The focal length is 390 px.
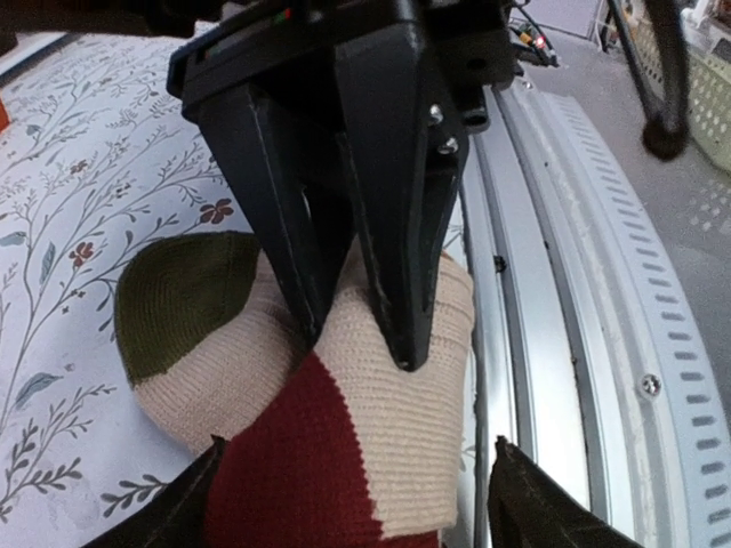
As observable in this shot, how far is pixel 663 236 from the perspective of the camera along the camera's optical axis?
191mm

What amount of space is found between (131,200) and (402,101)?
173mm

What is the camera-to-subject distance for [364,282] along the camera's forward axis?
9.7 cm

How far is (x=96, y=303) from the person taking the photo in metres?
0.142

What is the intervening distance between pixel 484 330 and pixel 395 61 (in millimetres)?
109

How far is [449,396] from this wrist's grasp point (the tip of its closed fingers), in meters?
0.029

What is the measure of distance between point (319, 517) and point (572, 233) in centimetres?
18.4

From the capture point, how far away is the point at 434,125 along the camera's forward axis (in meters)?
0.092

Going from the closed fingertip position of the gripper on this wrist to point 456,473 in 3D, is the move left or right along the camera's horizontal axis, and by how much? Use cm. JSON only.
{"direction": "right", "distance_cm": 2.2}

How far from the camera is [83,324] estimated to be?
135 millimetres

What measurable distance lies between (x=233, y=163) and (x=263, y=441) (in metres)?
0.066

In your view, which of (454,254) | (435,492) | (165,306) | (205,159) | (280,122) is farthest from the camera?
(205,159)

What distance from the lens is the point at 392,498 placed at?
6.4 centimetres

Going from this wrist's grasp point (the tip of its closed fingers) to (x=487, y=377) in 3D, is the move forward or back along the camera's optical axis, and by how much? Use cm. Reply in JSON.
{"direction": "forward", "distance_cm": 4.1}

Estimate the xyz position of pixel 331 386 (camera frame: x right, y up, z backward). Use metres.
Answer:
(-0.006, -0.024, -0.078)

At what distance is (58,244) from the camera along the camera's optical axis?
16.1cm

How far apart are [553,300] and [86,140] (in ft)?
1.022

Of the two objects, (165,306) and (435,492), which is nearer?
(435,492)

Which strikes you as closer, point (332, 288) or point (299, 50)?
point (299, 50)

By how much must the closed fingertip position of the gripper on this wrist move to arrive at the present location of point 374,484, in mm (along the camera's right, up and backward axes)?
(2, 12, 29)

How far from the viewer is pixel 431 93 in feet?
0.260

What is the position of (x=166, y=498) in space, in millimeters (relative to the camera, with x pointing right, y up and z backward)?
(-40, -47, -63)

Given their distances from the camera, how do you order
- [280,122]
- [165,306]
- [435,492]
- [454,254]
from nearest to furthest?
[435,492]
[280,122]
[165,306]
[454,254]

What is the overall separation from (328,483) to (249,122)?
0.082 m

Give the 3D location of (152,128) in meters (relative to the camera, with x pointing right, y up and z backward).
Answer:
(-0.145, 0.097, -0.232)

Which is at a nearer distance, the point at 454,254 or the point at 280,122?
the point at 280,122

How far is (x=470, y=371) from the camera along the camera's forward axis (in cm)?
13.5
